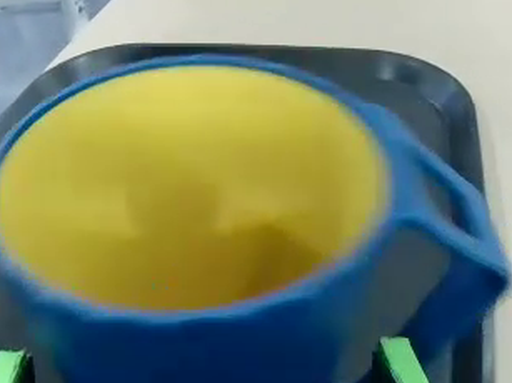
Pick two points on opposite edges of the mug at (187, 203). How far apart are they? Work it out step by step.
True size ~ 8.5 cm
Endpoints: (81, 82), (334, 372)
Size in pixels = sqrt((334 - 81)**2 + (372 - 82)**2) = 385 px
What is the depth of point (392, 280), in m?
0.233
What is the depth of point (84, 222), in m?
0.137
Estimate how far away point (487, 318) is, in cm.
19.8
